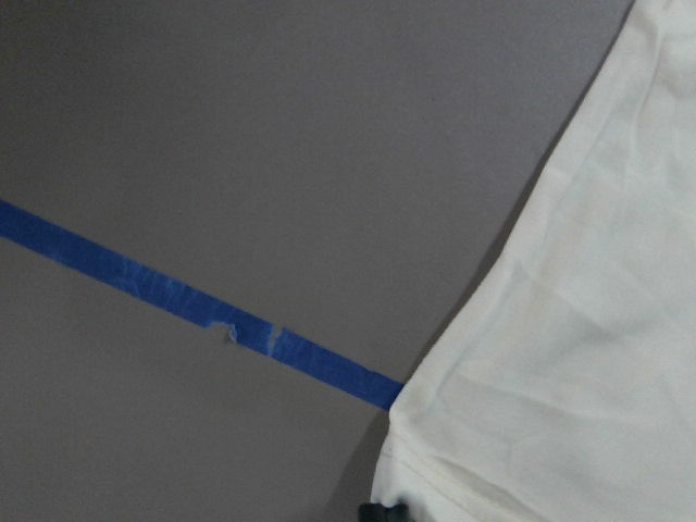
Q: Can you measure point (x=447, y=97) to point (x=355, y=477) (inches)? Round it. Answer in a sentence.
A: The vector from point (x=447, y=97) to point (x=355, y=477) has a length of 5in.
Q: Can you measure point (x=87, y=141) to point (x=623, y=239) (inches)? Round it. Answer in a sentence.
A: The vector from point (x=87, y=141) to point (x=623, y=239) has a length of 7in.
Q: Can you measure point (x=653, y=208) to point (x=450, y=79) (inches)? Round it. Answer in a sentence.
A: The vector from point (x=653, y=208) to point (x=450, y=79) has a length of 3in.
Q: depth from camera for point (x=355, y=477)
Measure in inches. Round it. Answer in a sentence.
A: In this image, the depth of point (x=355, y=477) is roughly 7in.
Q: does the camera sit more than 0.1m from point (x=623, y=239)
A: yes
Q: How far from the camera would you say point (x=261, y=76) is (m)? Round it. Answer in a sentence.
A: Along the camera's viewing axis, point (x=261, y=76) is 0.16m out.
